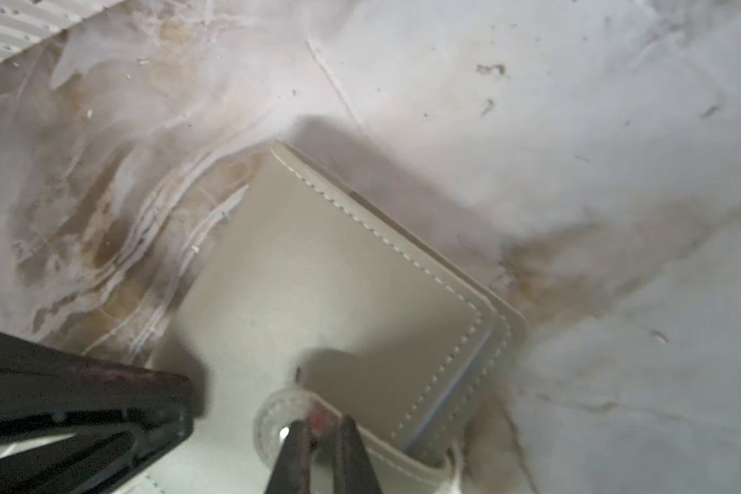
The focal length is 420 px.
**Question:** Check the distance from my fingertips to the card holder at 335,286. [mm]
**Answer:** 34 mm

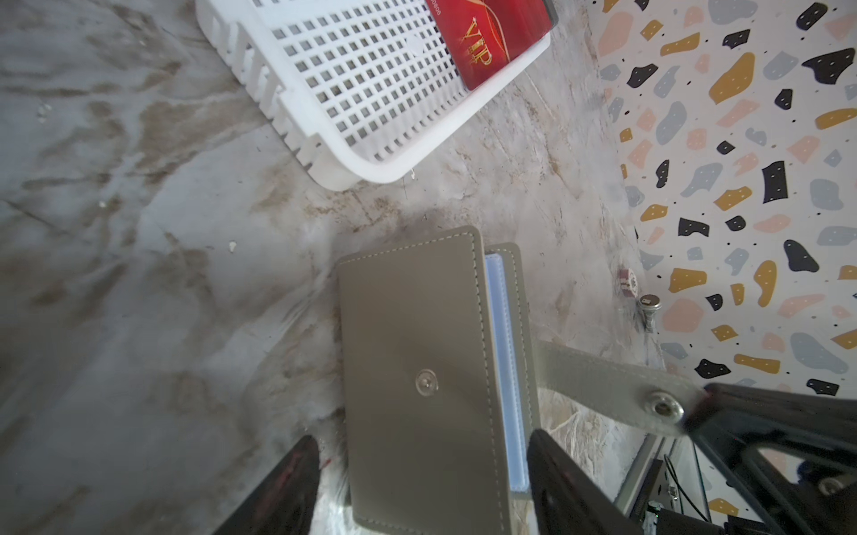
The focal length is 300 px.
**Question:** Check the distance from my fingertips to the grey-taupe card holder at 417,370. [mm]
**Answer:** 23 mm

